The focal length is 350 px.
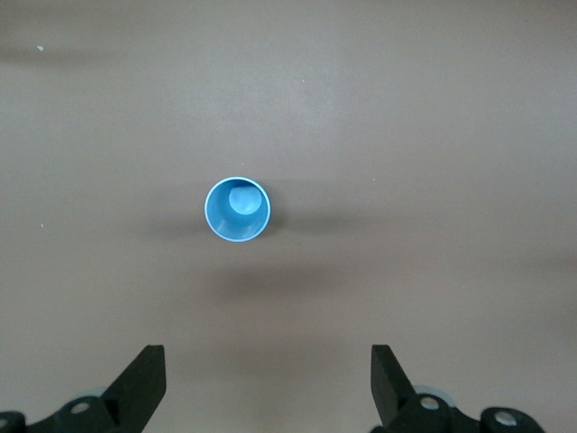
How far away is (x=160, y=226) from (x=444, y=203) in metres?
0.435

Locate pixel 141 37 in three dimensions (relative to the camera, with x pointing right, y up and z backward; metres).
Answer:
(-0.203, 0.247, -0.468)

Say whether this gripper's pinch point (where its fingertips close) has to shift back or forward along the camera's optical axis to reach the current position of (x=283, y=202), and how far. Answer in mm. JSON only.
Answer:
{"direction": "forward", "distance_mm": 360}

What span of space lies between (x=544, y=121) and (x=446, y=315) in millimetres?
333

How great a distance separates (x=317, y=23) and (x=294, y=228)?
29.0 cm

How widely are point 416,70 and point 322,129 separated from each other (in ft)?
0.511

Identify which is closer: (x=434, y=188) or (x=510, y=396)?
(x=434, y=188)

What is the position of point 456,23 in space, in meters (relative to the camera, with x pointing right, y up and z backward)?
(0.230, 0.275, -0.483)

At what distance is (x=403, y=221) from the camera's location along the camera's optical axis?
53.8 centimetres

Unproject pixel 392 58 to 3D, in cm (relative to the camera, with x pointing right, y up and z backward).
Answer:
(14.2, 22.8, -48.9)

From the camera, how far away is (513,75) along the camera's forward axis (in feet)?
1.643

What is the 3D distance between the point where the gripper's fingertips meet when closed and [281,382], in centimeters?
47.2

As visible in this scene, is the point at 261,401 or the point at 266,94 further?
the point at 261,401

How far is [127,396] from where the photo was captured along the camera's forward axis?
0.382ft

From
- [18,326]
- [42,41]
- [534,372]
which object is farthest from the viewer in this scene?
[534,372]

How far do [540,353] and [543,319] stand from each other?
6.3cm

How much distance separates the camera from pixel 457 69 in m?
0.496

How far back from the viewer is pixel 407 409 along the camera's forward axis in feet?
0.337

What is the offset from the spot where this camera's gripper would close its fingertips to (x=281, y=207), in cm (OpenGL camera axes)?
(-0.4, 8.1, -36.2)

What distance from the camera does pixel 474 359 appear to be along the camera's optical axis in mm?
594

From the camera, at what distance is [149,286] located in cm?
54.1

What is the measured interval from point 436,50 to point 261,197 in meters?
0.324

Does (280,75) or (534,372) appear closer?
(280,75)

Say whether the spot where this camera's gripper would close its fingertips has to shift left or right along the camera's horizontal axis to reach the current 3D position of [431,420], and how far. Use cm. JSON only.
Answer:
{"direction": "right", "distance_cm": 4.9}

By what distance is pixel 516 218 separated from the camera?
54.6 cm

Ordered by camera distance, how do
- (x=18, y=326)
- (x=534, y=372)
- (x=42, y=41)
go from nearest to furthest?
(x=42, y=41), (x=18, y=326), (x=534, y=372)

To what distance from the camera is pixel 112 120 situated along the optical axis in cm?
48.8
